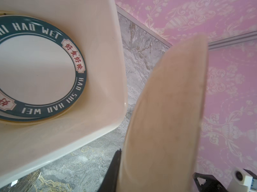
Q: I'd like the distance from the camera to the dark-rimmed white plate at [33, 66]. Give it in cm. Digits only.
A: 21.5
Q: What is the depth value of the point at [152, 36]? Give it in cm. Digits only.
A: 54.6
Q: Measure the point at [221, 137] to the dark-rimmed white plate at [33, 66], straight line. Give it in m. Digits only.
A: 0.893
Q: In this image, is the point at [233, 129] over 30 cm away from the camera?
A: Yes
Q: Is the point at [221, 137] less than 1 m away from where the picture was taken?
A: Yes
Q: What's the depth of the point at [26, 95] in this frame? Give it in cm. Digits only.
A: 20.8
